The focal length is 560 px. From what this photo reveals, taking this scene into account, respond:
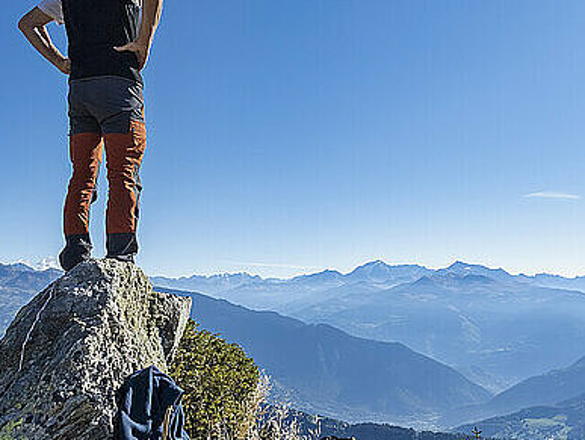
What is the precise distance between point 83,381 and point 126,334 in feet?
1.86

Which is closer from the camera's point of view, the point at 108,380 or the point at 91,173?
the point at 108,380

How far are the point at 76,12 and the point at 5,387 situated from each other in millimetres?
3262

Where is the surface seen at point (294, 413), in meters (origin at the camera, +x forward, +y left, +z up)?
(9.57, 0.00, -3.23)

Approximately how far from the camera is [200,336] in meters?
7.15

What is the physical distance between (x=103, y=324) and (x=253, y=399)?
11.4 feet

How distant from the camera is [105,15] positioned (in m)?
4.84

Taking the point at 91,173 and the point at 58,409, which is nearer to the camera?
the point at 58,409

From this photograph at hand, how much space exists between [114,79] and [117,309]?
80.2 inches

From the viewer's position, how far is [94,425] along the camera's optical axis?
3769 mm

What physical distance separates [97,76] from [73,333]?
2289mm

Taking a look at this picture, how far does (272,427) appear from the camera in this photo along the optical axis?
859 centimetres

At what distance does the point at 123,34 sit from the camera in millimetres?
4872

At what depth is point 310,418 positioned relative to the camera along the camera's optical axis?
11.8 m

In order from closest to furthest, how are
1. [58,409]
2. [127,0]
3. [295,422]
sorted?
[58,409]
[127,0]
[295,422]

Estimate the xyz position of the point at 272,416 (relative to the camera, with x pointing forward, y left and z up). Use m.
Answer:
(7.57, 0.28, -2.60)

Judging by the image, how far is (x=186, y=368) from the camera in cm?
637

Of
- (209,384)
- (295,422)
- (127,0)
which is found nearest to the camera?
(127,0)

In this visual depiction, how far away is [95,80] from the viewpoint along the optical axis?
4870 millimetres

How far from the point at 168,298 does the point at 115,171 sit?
138 cm

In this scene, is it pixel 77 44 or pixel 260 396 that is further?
pixel 260 396

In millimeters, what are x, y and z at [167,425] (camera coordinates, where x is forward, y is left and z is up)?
(3820, 860, -1396)

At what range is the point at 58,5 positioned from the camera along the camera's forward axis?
17.1 ft
